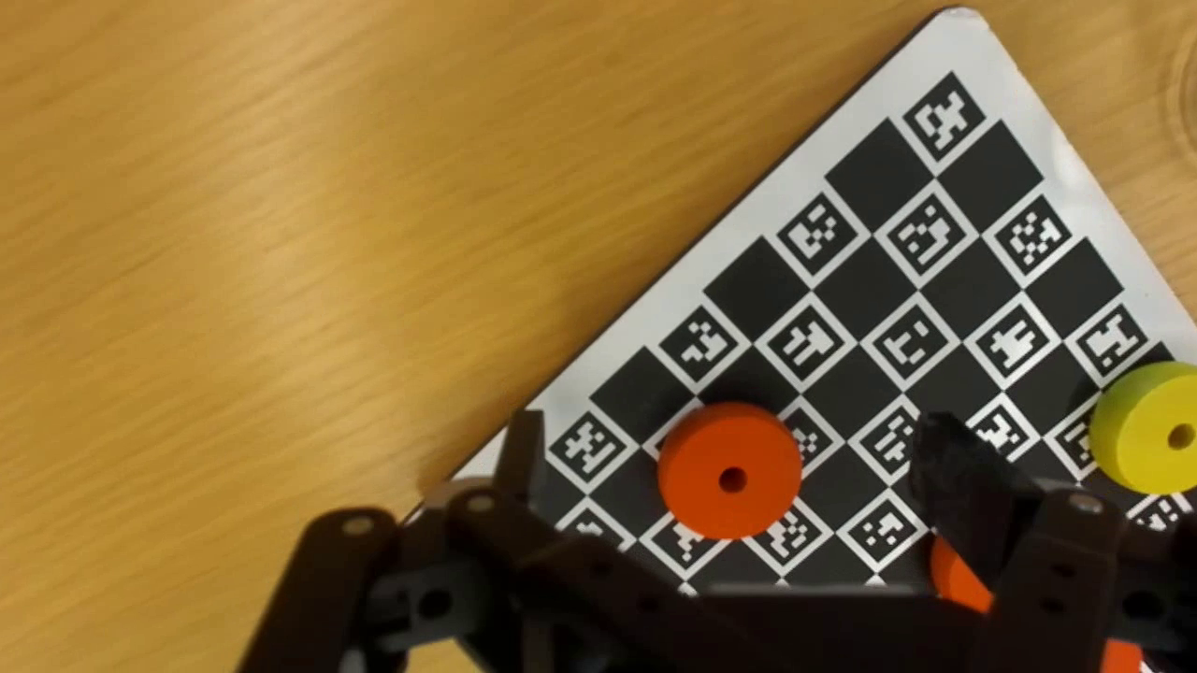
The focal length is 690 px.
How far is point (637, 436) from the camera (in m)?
0.181
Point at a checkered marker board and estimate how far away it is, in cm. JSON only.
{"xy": [920, 279], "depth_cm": 17.5}
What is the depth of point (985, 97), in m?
0.163
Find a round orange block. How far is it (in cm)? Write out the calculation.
Location: (729, 465)
Edges: (658, 471), (800, 471)
Size in pixels = 800 - 658 = 142 px
Real size ≈ 3.7 cm
Depth = focal length · real size / size in pixels = 690 · 3.7 / 142 = 18.0 cm
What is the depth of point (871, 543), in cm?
19.7
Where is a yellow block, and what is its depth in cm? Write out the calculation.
Location: (1145, 414)
Edges: (1143, 367), (1143, 492)
Size in pixels = 492 - 367 = 125 px
Real size ≈ 3.4 cm
Depth = focal length · real size / size in pixels = 690 · 3.4 / 125 = 18.8 cm
